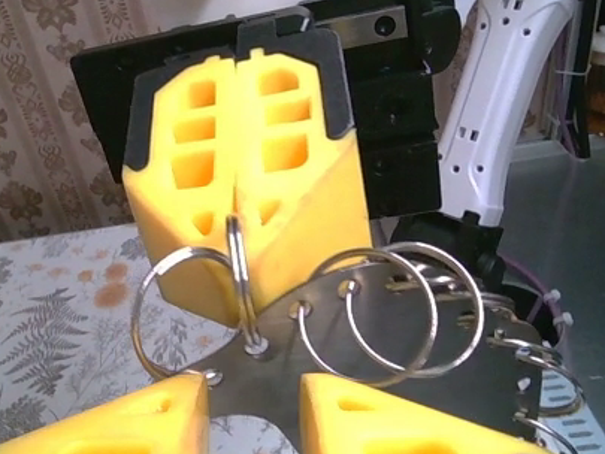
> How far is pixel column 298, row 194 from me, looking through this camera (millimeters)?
108
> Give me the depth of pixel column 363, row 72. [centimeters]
17.0
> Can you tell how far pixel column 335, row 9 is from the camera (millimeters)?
165
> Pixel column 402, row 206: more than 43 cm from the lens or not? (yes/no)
no
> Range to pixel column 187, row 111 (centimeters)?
13.0
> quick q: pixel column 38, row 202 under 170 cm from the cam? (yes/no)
yes
